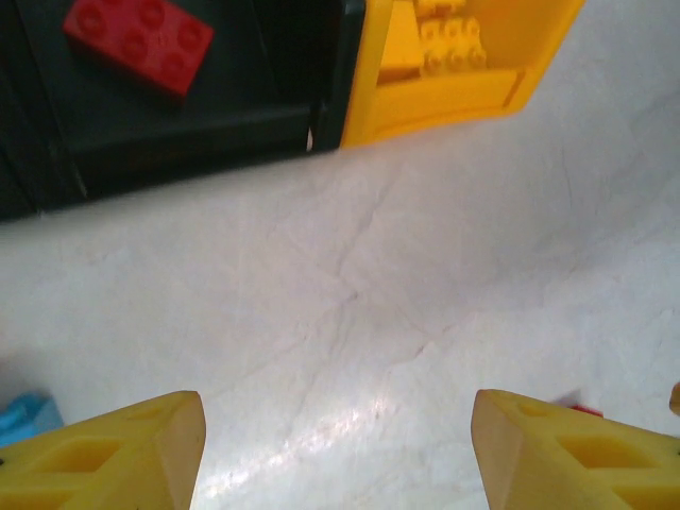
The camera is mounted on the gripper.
To centre the black bin at (192,132) in the photo, should the black bin at (192,132) be slid right or left, as seen from the camera?
=> Right.
Which way should the camera pan to bring the blue scrap at (27,415) to the middle of the frame: left or right?
=> Left.
If the gripper and the blue scrap at (27,415) were listed in the camera's left-to-right order, would the blue scrap at (27,415) come last?
=> No.
